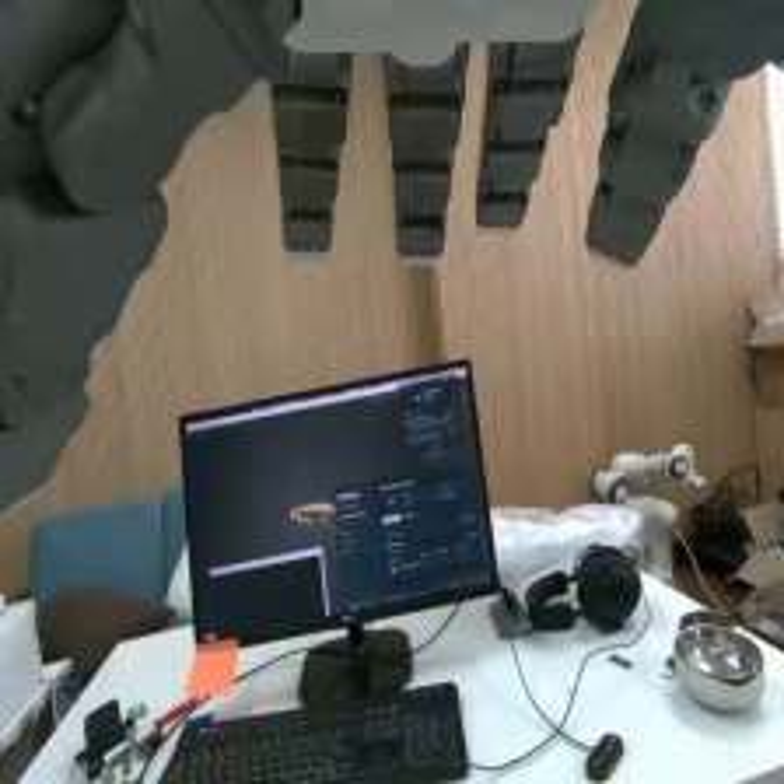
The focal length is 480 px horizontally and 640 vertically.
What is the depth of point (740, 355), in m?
2.943
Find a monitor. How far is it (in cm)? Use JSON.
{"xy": [351, 505], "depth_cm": 87.7}
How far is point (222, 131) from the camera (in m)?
2.497
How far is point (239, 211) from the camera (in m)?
2.520
